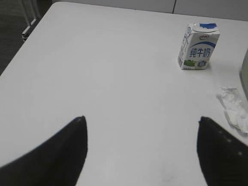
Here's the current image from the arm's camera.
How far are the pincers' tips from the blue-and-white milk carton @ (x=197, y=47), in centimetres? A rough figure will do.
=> approximately 39 centimetres
